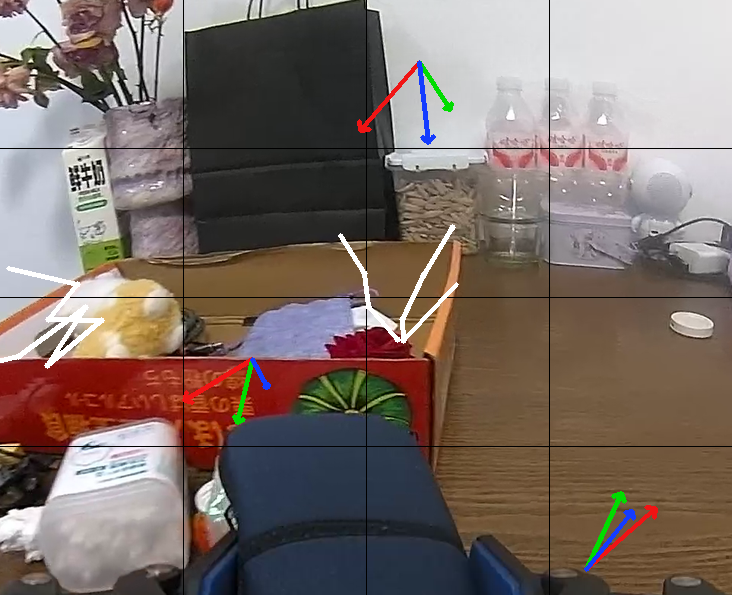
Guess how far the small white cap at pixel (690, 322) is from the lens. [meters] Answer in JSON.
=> {"value_m": 0.440}
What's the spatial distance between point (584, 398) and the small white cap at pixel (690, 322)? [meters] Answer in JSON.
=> {"value_m": 0.179}
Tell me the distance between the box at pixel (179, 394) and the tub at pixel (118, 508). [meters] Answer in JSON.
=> {"value_m": 0.079}
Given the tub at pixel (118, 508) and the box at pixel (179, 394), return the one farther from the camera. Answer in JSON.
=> {"value": "box"}
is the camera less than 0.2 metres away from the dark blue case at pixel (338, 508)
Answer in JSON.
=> {"value": true}
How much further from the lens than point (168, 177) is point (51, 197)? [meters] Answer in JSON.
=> {"value_m": 0.167}
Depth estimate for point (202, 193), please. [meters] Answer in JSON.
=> {"value_m": 0.724}
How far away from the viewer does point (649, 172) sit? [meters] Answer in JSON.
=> {"value_m": 0.651}
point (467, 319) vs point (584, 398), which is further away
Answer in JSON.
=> {"value": "point (467, 319)"}
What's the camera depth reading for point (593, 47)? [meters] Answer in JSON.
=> {"value_m": 0.667}
